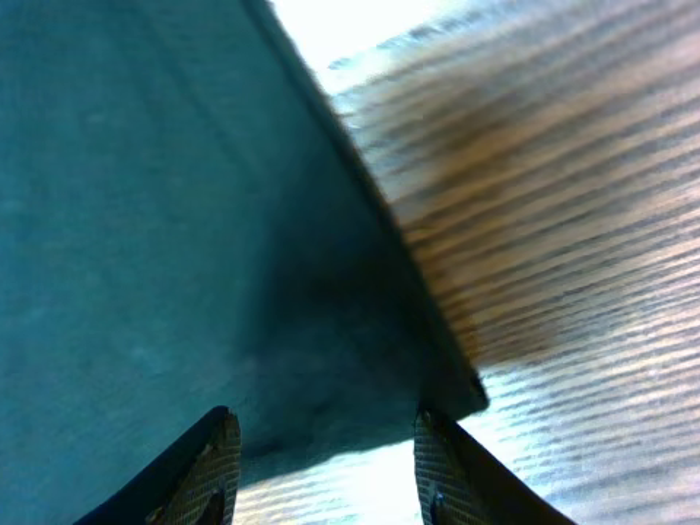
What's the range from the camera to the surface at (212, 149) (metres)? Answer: 0.096 meters
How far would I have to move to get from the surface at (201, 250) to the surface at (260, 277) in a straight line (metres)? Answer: 0.014 meters
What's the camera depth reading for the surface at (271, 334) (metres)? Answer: 0.109 meters
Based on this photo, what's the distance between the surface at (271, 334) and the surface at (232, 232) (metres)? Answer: 0.026 meters
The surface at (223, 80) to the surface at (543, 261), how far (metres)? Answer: 0.072 meters
